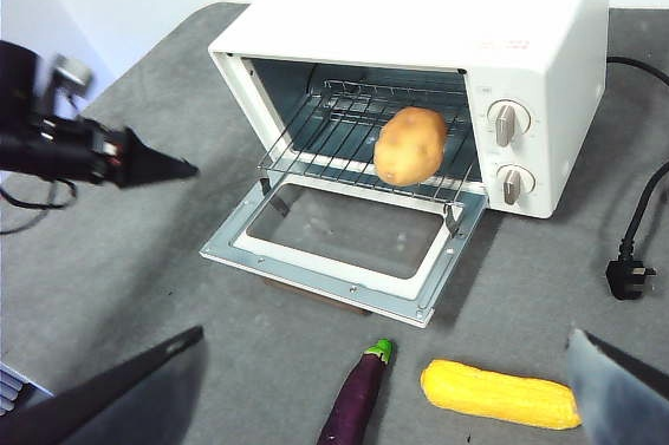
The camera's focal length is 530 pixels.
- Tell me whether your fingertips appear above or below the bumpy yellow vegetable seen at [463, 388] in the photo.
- above
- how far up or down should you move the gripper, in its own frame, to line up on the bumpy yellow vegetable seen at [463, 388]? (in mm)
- down 199 mm
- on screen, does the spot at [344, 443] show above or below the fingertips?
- below
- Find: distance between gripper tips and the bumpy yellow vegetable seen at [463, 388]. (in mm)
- 320 mm
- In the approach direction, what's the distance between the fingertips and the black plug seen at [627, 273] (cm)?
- 30.8 cm
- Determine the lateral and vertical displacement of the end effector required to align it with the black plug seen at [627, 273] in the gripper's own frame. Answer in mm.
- right 210 mm; down 126 mm
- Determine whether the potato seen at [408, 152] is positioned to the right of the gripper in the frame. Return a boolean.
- true
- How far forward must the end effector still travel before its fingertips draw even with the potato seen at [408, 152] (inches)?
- 14.6 in
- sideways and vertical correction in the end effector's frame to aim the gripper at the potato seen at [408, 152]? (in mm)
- right 20 mm; down 33 mm
